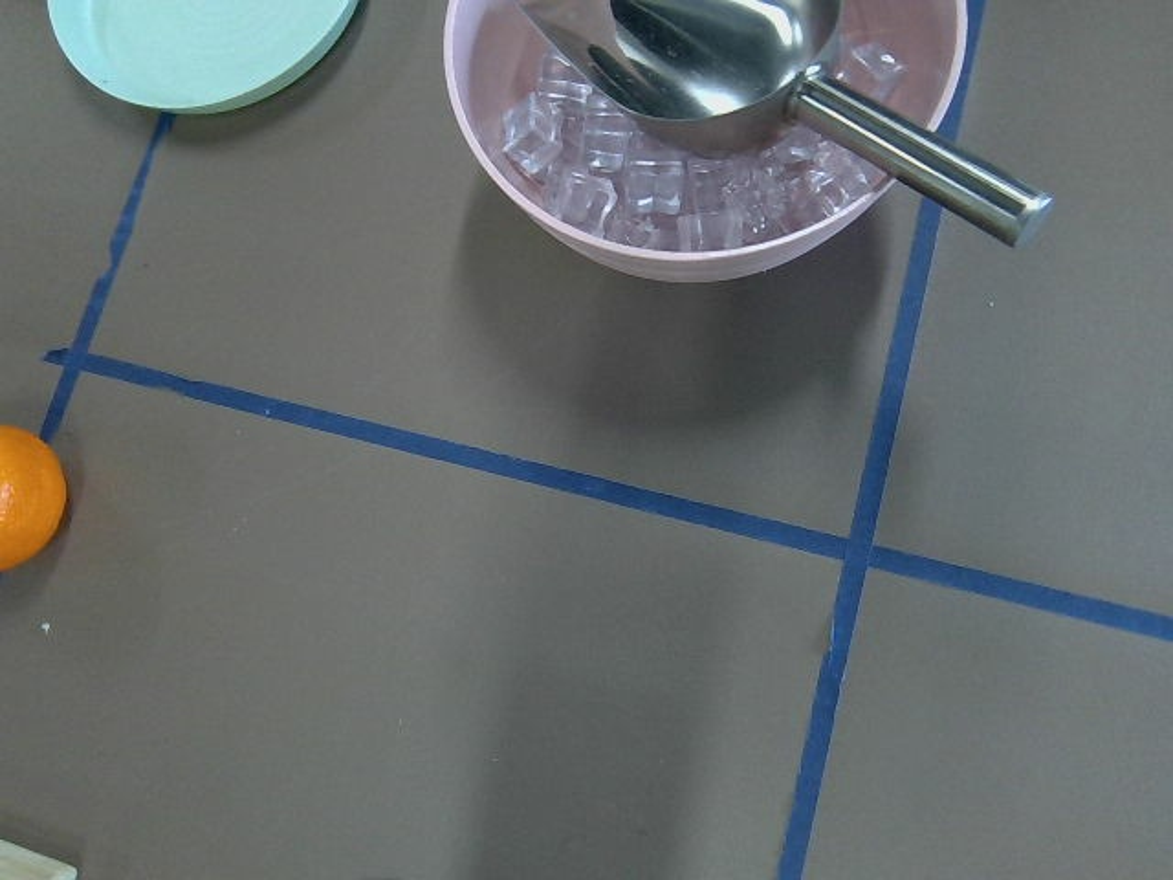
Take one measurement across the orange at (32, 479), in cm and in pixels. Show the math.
Real size ≈ 5.8 cm
Edge pixels: (32, 435), (32, 556)
Apparent size = 556 − 435 = 121 px
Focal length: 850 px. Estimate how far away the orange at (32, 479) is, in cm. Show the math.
Depth = focal length × real size ÷ apparent size = 850 × 5.8 ÷ 121 = 40.7 cm
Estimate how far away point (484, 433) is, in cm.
40.5
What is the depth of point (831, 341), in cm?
39.3
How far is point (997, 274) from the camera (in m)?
0.390
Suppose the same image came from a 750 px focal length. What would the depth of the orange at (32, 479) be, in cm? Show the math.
Depth = focal length × real size ÷ apparent size = 750 × 5.8 ÷ 121 = 36.0 cm
